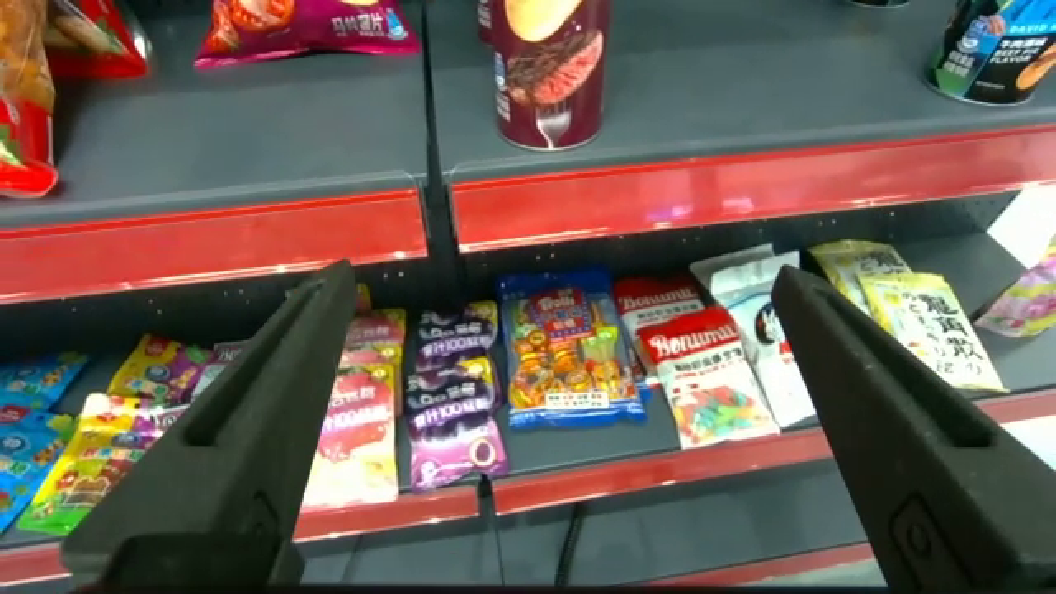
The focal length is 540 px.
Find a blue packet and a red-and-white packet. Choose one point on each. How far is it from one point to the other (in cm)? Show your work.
Blue packet: at (573, 390), depth ≈ 64.5 cm
Red-and-white packet: at (695, 347), depth ≈ 67.5 cm
Difference across the image ≈ 16.3 cm
Depth difference = 67.5 - 64.5 = 3.0 cm
Straight-line distance = √(difference across the image² + depth difference²) = √(16.3² + 3.0²) = 16.6 cm
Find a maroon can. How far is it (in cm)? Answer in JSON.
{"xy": [548, 32], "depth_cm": 27.0}
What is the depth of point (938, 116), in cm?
33.2
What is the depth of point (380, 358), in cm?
67.9
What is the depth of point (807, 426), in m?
0.654
